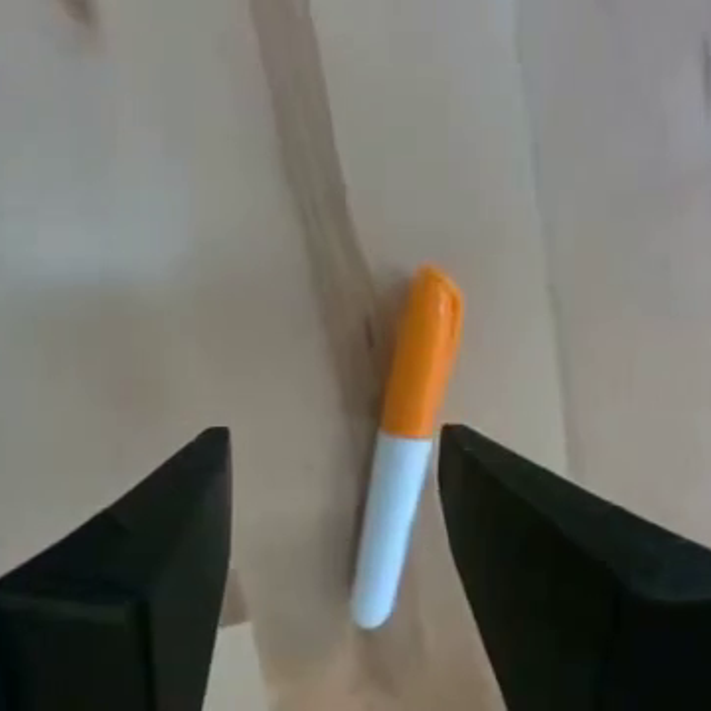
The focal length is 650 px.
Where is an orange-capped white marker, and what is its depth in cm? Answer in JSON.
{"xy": [429, 336], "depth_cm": 14.5}
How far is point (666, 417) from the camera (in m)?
0.163
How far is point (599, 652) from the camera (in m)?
0.064
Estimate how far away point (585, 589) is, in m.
0.066
